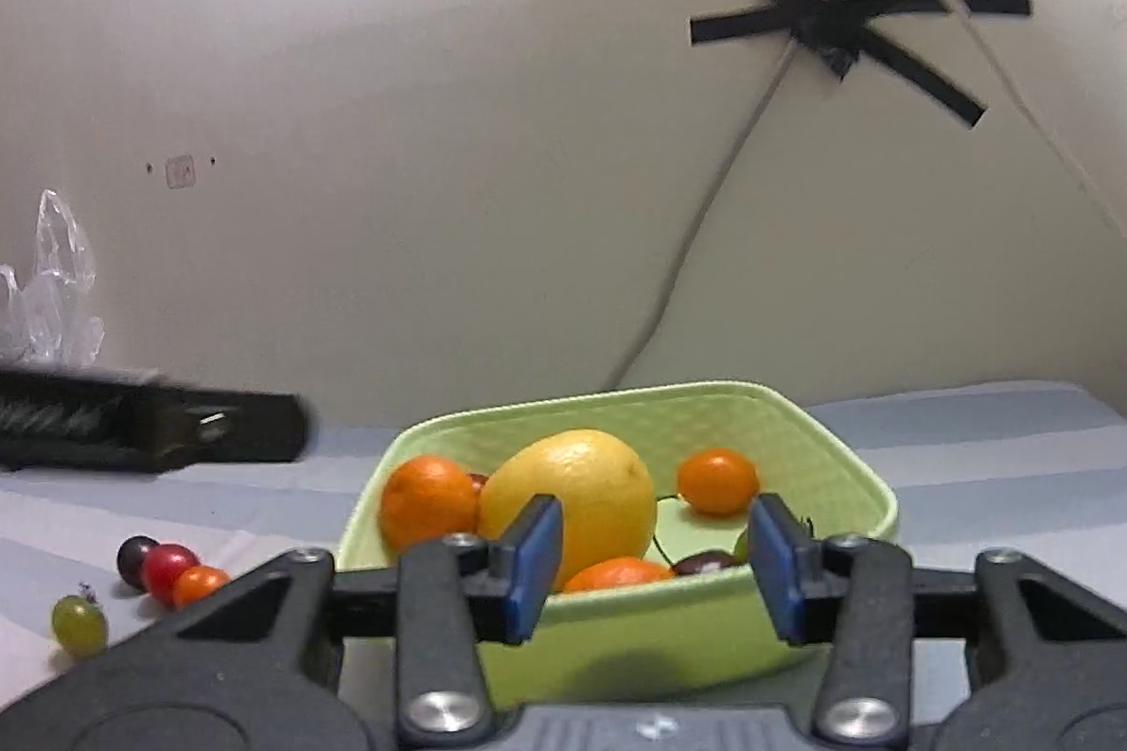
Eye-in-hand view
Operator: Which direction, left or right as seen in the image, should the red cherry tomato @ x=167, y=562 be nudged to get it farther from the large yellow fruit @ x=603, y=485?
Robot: Left
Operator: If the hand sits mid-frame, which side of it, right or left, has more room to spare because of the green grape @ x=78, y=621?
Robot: Right
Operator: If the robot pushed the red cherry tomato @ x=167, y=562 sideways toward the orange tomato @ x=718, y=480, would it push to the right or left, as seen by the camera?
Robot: Right
